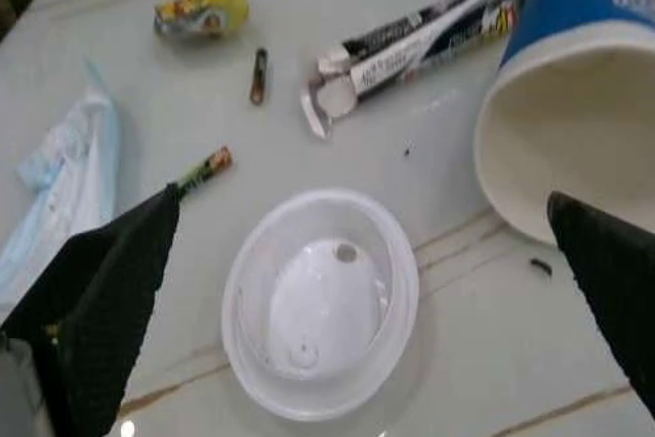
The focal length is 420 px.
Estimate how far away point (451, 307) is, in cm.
20.4
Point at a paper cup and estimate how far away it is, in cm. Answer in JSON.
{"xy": [596, 117], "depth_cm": 18.7}
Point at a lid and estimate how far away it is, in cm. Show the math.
Position in the image: (318, 302)
Opposite edges: (234, 262), (404, 347)
Size in pixels = sqrt((404 - 234)^2 + (347 - 262)^2) = 190 px
Real size: about 9.1 cm
Depth = focal length * real size / size in pixels = 420 * 9.1 / 190 = 20.1 cm
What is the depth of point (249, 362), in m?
0.193
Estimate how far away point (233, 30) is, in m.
0.349
